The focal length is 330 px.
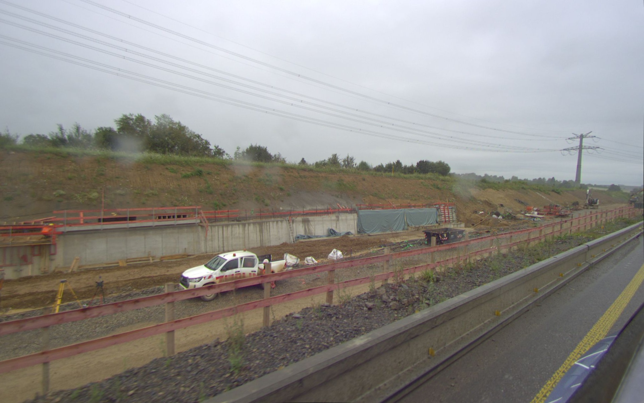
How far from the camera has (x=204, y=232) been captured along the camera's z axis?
29.7m

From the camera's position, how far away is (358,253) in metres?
27.9

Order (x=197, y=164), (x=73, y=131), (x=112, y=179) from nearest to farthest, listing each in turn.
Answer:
(x=112, y=179), (x=197, y=164), (x=73, y=131)

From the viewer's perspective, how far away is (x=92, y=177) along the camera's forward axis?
30.2 m

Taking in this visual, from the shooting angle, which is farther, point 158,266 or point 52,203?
point 52,203

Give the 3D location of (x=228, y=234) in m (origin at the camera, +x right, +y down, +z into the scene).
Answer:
(-8.36, 3.29, 31.08)

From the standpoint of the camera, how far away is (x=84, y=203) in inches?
1077

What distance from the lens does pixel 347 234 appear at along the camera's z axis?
3984 cm

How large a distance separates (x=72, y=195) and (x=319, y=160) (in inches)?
1398

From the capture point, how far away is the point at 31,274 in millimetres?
22162

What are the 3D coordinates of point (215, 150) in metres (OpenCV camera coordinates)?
(-17.38, -7.73, 56.46)

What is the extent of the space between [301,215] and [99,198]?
63.6ft

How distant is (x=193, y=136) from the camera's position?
48642mm

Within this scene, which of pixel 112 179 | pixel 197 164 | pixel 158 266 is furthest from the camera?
pixel 197 164

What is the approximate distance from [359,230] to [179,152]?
88.0 ft

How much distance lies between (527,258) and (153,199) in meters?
30.7

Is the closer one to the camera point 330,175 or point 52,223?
point 52,223

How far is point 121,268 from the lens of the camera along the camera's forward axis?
21.4 m

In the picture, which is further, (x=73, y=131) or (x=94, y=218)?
(x=73, y=131)

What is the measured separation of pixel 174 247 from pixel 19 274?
31.9ft

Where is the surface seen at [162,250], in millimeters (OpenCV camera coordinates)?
(-12786, 4135, 27355)

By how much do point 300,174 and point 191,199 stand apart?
16.9 metres

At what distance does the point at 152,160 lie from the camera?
117 feet
